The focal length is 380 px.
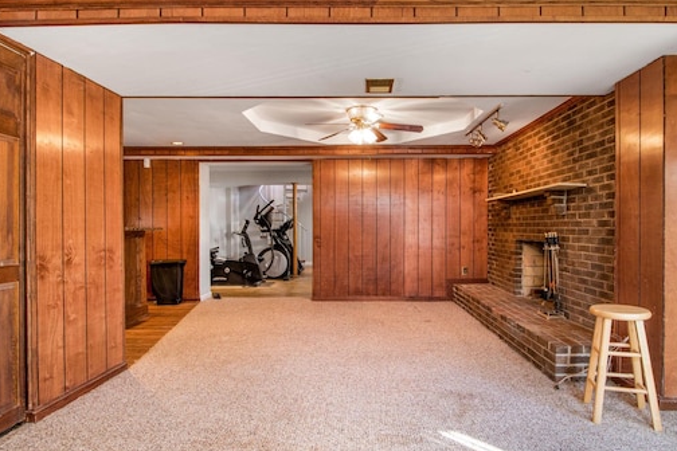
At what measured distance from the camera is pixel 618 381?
261cm

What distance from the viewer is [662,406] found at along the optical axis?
88.3 inches

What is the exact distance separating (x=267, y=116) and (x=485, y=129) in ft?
8.48

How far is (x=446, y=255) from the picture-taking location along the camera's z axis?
5773mm

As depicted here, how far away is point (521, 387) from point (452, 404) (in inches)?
24.5

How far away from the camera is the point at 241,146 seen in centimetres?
549

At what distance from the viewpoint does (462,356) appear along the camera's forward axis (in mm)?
3279

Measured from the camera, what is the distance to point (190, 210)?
6.15m

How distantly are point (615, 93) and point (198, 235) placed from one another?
5.56 m

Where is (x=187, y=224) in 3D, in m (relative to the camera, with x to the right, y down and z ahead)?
(-2.36, 0.00, 6.18)

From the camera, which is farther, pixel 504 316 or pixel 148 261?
pixel 148 261

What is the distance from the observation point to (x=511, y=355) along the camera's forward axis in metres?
3.28

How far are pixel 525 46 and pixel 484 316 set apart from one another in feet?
9.76

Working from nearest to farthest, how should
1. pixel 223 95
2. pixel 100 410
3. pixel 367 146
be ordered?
pixel 100 410
pixel 223 95
pixel 367 146

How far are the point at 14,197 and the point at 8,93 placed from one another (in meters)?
0.58

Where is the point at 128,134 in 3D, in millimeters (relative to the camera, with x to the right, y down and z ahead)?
(-2590, -1117, 4940)

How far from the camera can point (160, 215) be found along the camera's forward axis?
619cm

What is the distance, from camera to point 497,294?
4710 millimetres

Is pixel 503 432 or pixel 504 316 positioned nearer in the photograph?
pixel 503 432

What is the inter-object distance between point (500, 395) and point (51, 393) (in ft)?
9.37

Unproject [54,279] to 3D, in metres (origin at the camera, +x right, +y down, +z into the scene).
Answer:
(-1.76, 0.34, 2.49)

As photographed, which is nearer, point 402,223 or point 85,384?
point 85,384

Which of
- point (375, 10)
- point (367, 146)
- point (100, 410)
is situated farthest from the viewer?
point (367, 146)
